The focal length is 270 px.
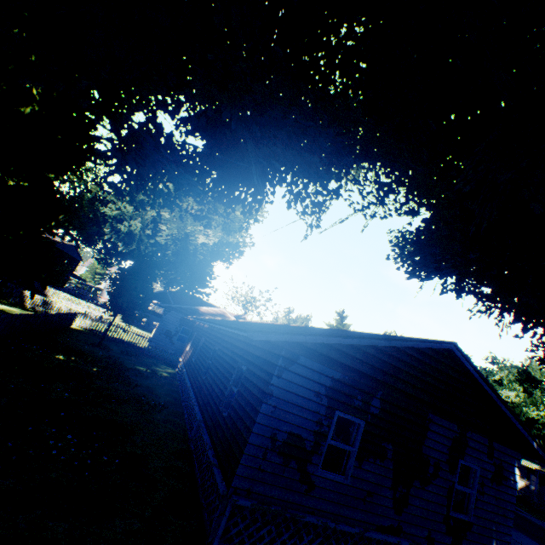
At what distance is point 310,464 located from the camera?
6.91 metres

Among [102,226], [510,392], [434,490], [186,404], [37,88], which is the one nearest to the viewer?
[37,88]

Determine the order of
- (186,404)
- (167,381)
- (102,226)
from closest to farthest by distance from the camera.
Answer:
(186,404)
(167,381)
(102,226)

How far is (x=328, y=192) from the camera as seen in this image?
5.62m

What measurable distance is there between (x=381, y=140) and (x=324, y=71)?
8.74 ft

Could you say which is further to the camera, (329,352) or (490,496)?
(490,496)

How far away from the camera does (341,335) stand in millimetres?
7219

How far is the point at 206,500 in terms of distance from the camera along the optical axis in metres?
7.51

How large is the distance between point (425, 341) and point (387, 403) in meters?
2.13

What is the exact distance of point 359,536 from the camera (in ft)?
23.7

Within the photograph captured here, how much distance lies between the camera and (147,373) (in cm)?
1844

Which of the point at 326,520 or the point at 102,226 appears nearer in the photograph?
the point at 326,520

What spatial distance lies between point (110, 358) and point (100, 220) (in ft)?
90.4

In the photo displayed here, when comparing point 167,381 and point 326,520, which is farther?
point 167,381

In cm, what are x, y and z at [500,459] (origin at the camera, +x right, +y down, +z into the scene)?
(786, 645, 941)

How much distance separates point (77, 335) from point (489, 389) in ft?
81.4

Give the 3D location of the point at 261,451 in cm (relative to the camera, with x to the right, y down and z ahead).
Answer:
(-25, 429, 652)

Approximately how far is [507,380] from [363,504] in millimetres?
61280

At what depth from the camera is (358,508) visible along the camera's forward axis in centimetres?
723

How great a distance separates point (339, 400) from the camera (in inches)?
293

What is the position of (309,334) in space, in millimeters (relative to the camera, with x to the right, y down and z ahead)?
(912, 1520, 6707)

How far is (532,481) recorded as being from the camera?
38.6 meters

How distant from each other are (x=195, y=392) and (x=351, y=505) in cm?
844
